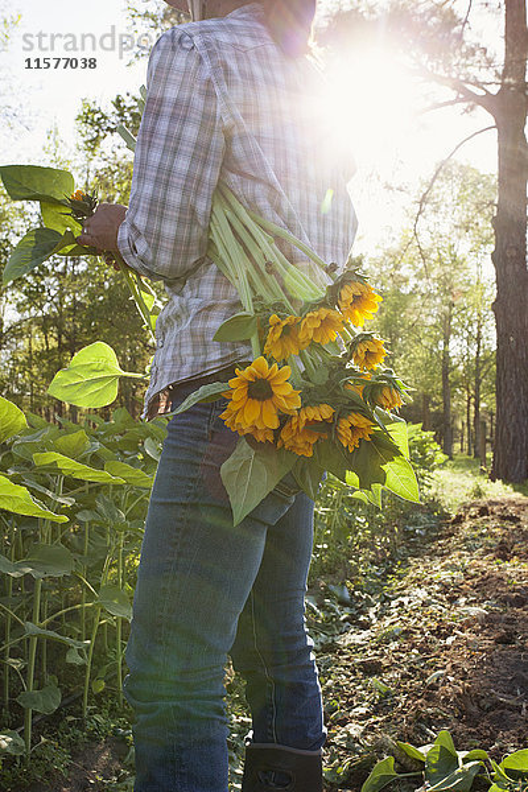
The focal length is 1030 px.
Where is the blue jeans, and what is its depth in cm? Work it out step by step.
Position in the image: (215, 615)
Endpoints: (215, 790), (219, 401)
Size in pixels = sqrt((219 - 215)^2 + (790 - 401)^2) = 389 px
True size ≈ 63.6 cm
Depth = focal length * true size / size in pixels = 1030 * 63.6 / 389 = 168.4 cm
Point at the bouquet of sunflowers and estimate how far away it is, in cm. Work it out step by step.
Position in the image: (302, 370)
Endpoints: (221, 185), (358, 494)
Size in pixels = sqrt((358 - 221)^2 + (494 - 185)^2) = 338 px
True size ≈ 52.4 cm
Depth = focal length * true size / size in pixels = 1030 * 52.4 / 338 = 159.7 cm
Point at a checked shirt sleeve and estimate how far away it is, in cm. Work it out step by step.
Position in the image: (173, 165)
Endpoints: (163, 279), (186, 36)
Size in pixels = sqrt((186 - 163)^2 + (279 - 36)^2) = 244 px
True size ≈ 40.3 cm
Depth = focal length * true size / size in pixels = 1030 * 40.3 / 244 = 170.1 cm
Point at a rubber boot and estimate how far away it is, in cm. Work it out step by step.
Position in the image: (281, 768)
Endpoints: (244, 766), (321, 772)
Size in pixels = sqrt((321 - 244)^2 + (772 - 766)^2) = 77 px
True size ≈ 14.3 cm
Depth = focal length * true size / size in pixels = 1030 * 14.3 / 77 = 191.3 cm
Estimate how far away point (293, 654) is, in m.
1.925
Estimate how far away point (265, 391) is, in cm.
153.8
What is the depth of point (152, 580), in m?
1.666
